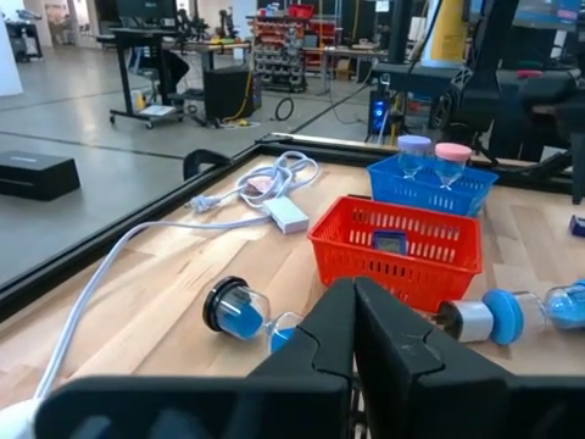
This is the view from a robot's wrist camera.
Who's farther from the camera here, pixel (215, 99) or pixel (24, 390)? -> Pixel (215, 99)
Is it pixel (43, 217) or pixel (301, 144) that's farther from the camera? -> Pixel (43, 217)
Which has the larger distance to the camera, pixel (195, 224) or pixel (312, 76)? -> Pixel (312, 76)
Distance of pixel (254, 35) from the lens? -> 4.94 m
